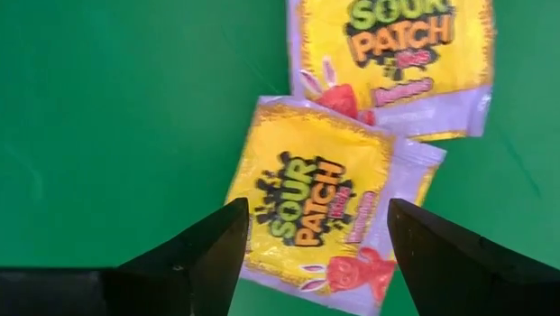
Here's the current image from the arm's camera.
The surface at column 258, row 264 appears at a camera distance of 127 millimetres.
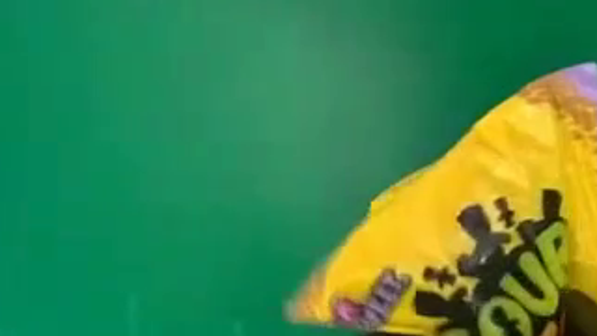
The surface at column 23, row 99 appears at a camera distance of 118 millimetres.
